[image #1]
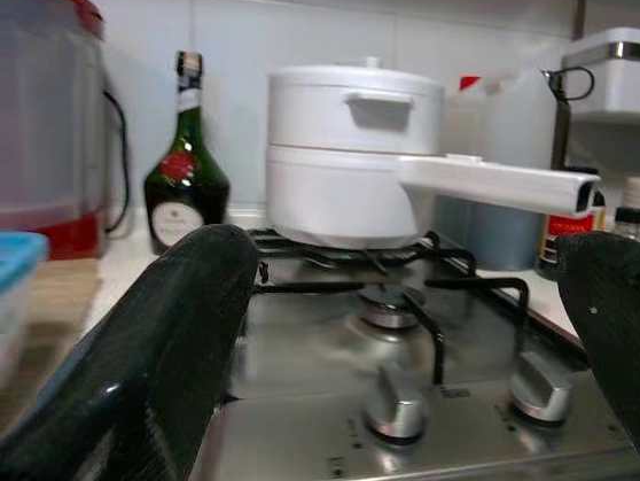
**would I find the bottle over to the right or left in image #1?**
left

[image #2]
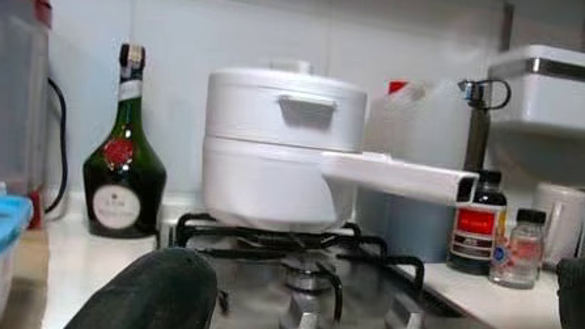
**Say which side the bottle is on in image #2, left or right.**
right

